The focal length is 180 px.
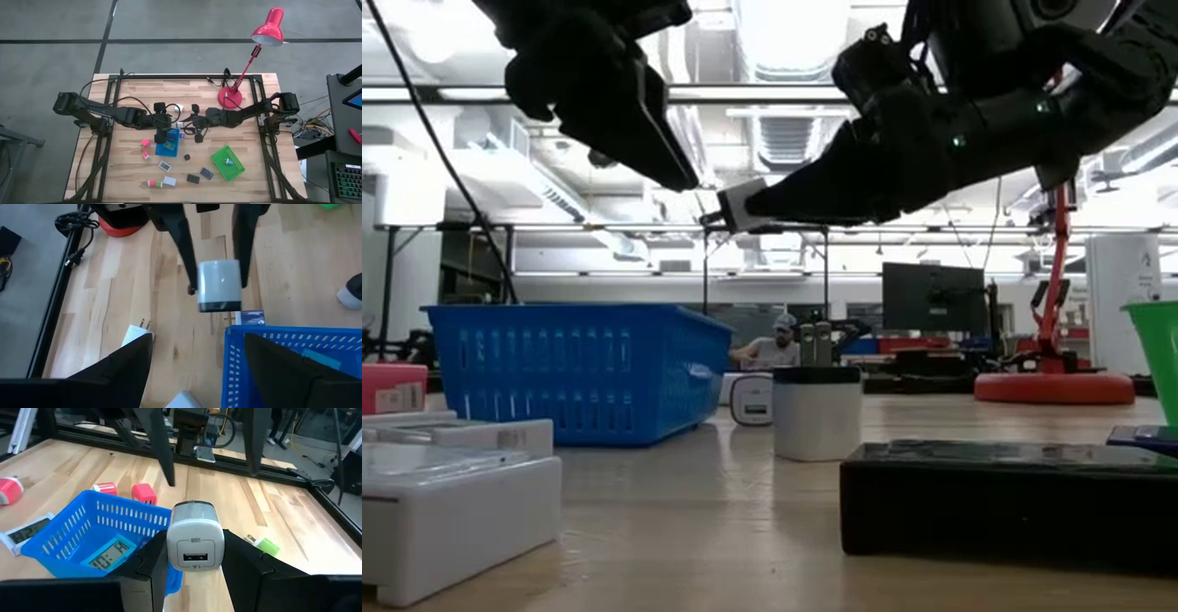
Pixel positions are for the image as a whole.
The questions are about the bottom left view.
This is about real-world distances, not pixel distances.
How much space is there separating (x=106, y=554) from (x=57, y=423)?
0.433 metres

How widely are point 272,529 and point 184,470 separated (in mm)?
249

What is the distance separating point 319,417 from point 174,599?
5123 mm

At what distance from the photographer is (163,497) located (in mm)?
370

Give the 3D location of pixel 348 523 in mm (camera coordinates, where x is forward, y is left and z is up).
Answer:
(392, -363, -33)

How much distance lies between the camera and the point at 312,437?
4.098 m

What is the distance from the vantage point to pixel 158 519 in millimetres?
257

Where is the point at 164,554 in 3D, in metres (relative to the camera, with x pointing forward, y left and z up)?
(0.084, 0.007, -0.021)

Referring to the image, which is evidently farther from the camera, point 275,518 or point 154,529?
point 275,518

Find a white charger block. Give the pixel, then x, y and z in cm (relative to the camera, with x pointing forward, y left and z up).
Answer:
[193,538], at (8.9, -0.6, -1.5)

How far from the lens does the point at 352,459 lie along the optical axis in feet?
8.579

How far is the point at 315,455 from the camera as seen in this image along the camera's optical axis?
3.729 meters

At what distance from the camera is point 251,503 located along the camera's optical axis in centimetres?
41.3

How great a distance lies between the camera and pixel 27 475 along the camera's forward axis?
344 millimetres

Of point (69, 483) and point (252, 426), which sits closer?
point (252, 426)

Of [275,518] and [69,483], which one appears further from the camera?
[275,518]

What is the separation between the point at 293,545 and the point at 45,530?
1.217ft

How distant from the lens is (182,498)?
37.9 cm
